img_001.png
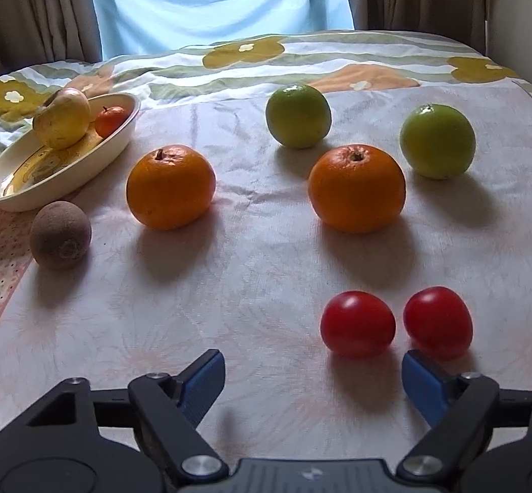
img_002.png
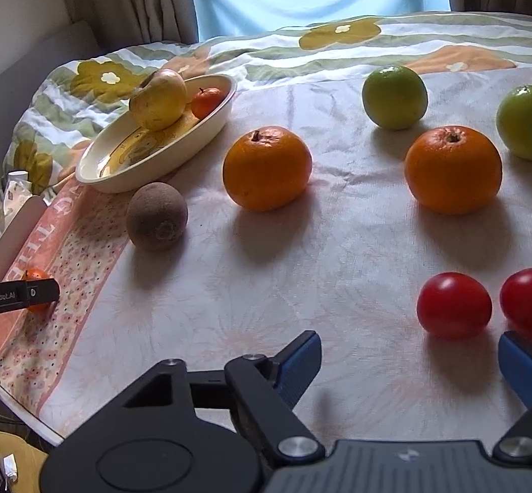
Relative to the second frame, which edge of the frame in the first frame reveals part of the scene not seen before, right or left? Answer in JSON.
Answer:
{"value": "right"}
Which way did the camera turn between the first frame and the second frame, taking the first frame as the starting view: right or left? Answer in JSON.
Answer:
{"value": "left"}
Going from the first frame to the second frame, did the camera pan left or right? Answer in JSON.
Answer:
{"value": "left"}
